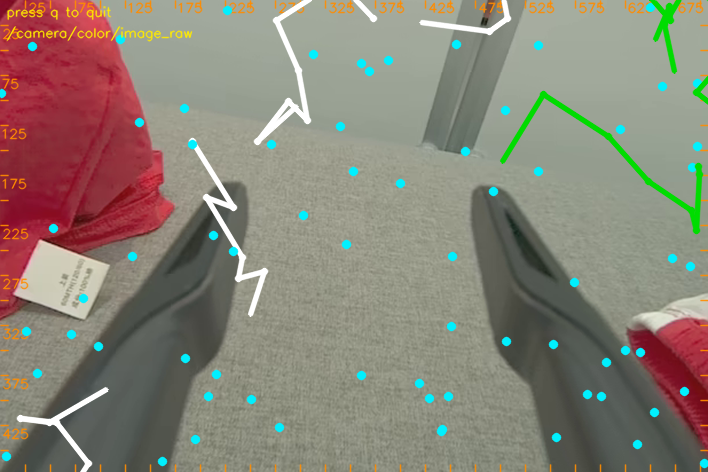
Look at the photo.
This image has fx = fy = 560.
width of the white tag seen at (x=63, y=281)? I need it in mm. 32mm
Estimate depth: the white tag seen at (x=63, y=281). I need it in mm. 242mm
